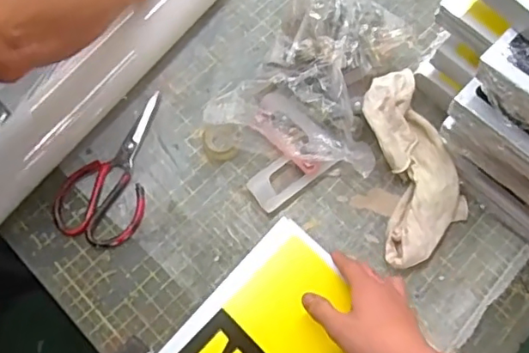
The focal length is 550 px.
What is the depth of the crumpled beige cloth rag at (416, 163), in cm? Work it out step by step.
Opposite edges: (394, 71), (425, 261)
True span ≈ 23.3 cm
Span in the image = sqrt((425 - 394)^2 + (261 - 71)^2) = 193 px
Distance from the camera = focal length * true span / span in the image = 550 * 23.3 / 193 = 66.4 cm
